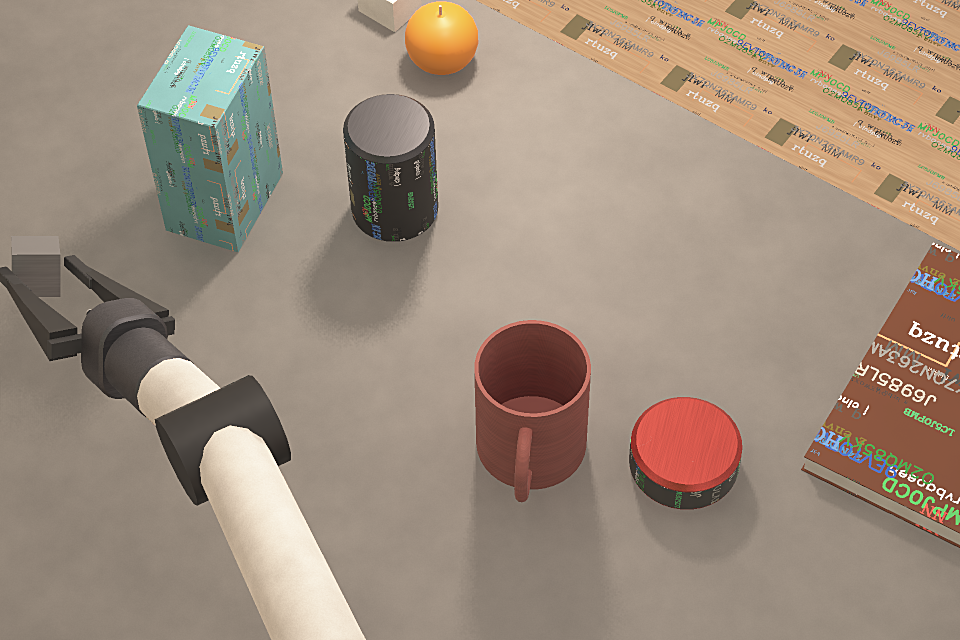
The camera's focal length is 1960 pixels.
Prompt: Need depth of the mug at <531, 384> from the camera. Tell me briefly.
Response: The camera is 1.54 m from the mug at <531, 384>.

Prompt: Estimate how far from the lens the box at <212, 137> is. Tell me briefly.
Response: 1.53 m.

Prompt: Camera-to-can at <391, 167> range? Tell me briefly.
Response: Approximately 1.57 m.

